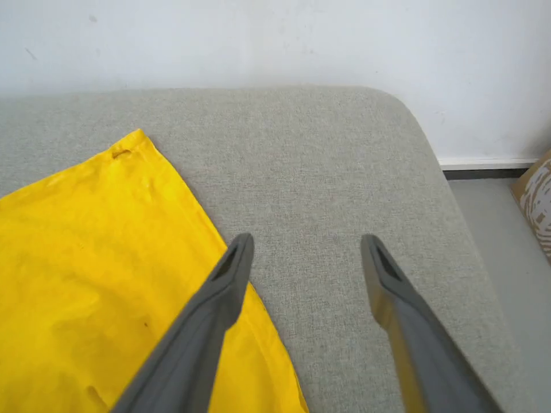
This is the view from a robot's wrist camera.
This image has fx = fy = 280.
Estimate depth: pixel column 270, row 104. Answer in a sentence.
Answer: Pixel column 270, row 104 is at a depth of 37.3 centimeters.
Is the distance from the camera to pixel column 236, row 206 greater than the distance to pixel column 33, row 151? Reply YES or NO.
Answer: NO.
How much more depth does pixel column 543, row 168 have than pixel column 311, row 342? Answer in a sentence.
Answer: Taking pixel column 311, row 342 as the reference, pixel column 543, row 168 is farther away by 36.8 centimeters.
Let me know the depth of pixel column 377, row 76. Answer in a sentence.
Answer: The estimated depth of pixel column 377, row 76 from the camera is 48.7 centimeters.
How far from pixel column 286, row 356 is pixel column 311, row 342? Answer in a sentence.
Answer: The estimated distance from pixel column 286, row 356 to pixel column 311, row 342 is 2.1 centimeters.
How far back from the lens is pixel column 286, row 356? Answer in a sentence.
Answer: The estimated depth of pixel column 286, row 356 from the camera is 20.6 centimeters.
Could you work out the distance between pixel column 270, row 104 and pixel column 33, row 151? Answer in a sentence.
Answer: The straight-line distance between pixel column 270, row 104 and pixel column 33, row 151 is 26.9 centimeters.
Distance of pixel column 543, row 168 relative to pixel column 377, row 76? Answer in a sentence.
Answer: In the real scene, pixel column 377, row 76 and pixel column 543, row 168 are separated by 47.3 centimeters, point to point.
